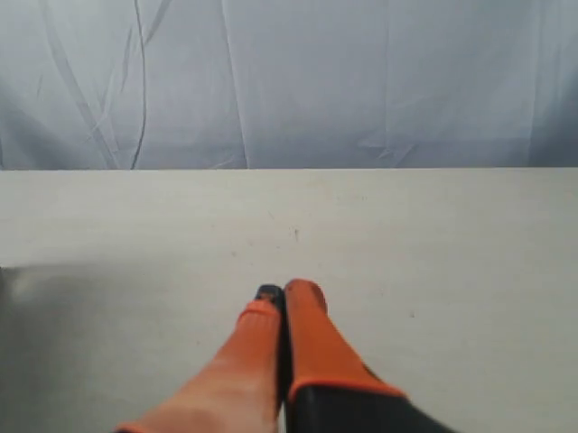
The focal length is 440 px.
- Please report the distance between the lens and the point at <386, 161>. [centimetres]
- 77.7 cm
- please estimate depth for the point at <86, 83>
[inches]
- 31.9 in
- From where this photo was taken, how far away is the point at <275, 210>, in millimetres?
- 616 mm
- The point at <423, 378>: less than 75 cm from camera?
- yes
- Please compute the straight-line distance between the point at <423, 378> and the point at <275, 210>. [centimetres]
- 30.7 cm
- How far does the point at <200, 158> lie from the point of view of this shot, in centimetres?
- 85.2 cm
